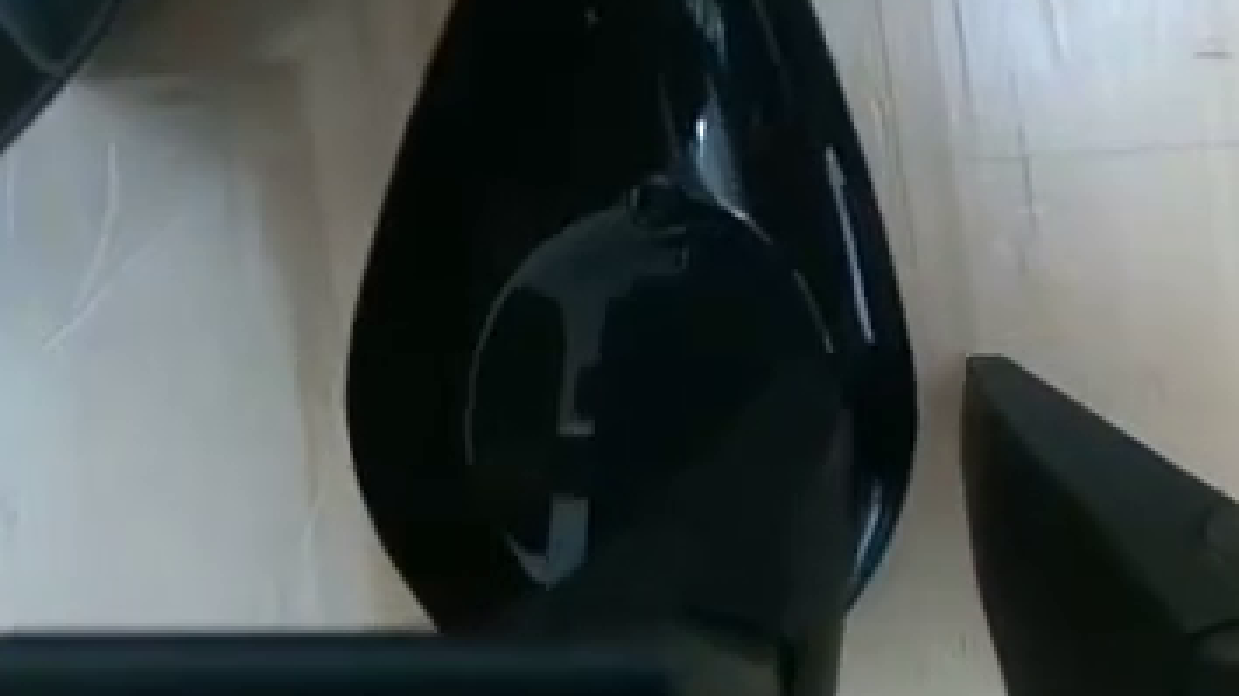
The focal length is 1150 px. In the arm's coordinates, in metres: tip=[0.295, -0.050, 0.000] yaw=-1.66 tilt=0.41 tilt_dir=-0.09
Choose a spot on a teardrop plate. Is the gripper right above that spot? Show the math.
Teardrop plate: pixel (624, 302)
Going straight down, the gripper lands at: (904, 397)
Error right in the image ≈ -0.026 m
Error up in the image ≈ 0.009 m
Image right, in the arm's axes = (cos(yaw), sin(yaw)) = (cos(-1.66), sin(-1.66)) = (-0.089, -0.996)
Image up, in the arm's axes = (-sin(yaw), cos(yaw)) = (0.996, -0.089)
Move = error right × image right + error up × image up = -0.026 × (-0.089, -0.996) + 0.009 × (0.996, -0.089) = (0.011, 0.025) m
Goal = tip + move = (0.295, -0.050) + (0.011, 0.025) = (0.306, -0.025) m
Length of the move = √(0.011² + 0.025²) = 0.027 m
Lined up (within 0.02 m)? 0.027 ≥ 0.02, so no
